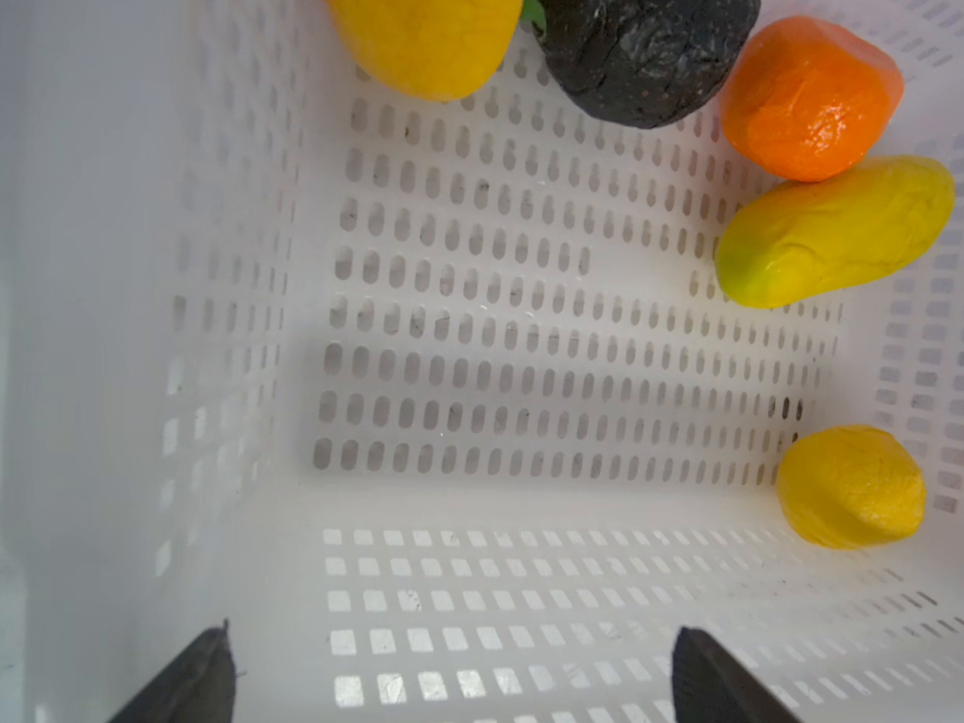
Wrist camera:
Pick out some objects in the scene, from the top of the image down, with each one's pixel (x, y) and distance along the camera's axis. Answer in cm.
- orange fruit: [807, 99], 19.7 cm
- yellow elongated fruit: [863, 224], 19.9 cm
- yellow lemon: [855, 486], 22.7 cm

